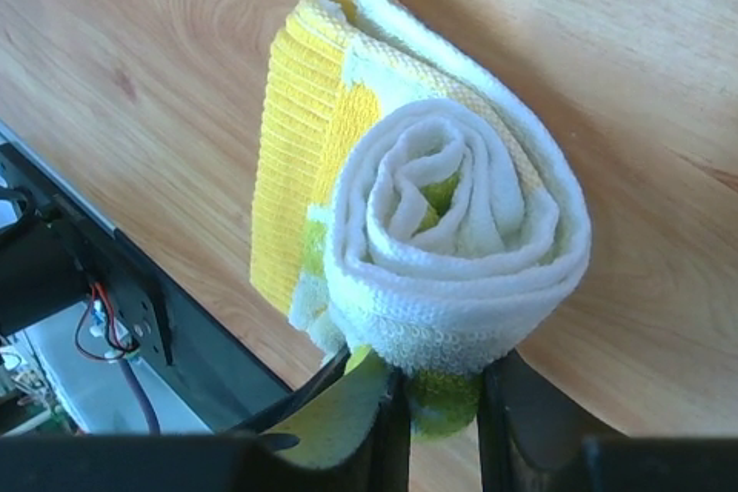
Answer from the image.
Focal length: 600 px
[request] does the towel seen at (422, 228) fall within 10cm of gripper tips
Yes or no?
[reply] yes
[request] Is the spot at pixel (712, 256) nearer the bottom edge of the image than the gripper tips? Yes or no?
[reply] no
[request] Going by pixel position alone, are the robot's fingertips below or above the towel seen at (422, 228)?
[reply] below
